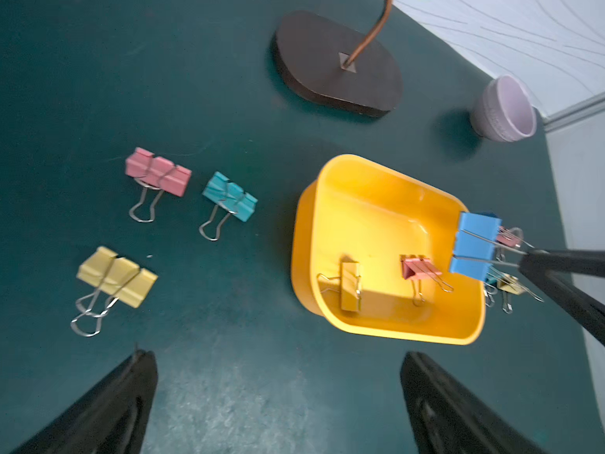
If I tell you to grab whichever is farther left in the image, which do you take, the loose yellow clip @ [116, 277] or the loose teal clip @ [230, 197]?
The loose yellow clip.
Pushing the loose teal clip @ [230, 197] away from the loose yellow clip @ [116, 277]: right or left, camera view?
Right.
Coming at the loose pink clip @ [157, 172] from the side nearest the gripper: is that from the right or left in the image?
Right.
Suppose a hand presses on the camera-view right side of the loose pink clip @ [157, 172] and shoves it sideways; will the loose pink clip @ [157, 172] go toward the gripper or away from the gripper?
Away from the gripper.
